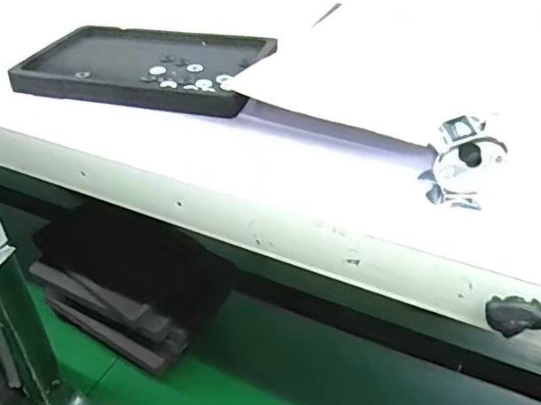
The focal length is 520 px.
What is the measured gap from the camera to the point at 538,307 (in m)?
0.309

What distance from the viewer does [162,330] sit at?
2.184 ft

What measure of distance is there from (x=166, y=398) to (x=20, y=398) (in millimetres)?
217

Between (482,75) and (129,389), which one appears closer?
(482,75)

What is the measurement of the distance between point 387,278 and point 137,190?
0.670 feet

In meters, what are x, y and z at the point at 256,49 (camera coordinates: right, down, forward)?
(-0.017, -0.166, 0.571)

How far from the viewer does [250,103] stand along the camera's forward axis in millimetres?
483

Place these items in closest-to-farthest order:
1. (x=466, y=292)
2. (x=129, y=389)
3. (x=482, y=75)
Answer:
(x=466, y=292) → (x=482, y=75) → (x=129, y=389)

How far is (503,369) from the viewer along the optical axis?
0.839m

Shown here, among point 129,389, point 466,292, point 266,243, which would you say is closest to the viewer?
point 466,292

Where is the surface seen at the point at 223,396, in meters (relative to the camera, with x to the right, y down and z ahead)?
(-0.075, 0.298, 0.787)

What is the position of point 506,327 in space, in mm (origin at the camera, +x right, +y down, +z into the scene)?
(132, 71, 309)

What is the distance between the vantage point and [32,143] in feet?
1.599

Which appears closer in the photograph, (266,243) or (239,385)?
(266,243)

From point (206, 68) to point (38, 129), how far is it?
191 millimetres

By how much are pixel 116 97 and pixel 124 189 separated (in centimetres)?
10.0

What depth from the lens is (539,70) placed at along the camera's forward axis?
0.550m

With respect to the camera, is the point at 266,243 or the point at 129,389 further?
the point at 129,389

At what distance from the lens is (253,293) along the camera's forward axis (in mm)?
839

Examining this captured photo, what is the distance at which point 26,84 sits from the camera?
0.508 m

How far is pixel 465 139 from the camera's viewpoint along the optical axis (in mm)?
347

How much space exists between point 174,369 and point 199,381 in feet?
0.147

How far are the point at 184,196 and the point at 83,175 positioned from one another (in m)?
0.107
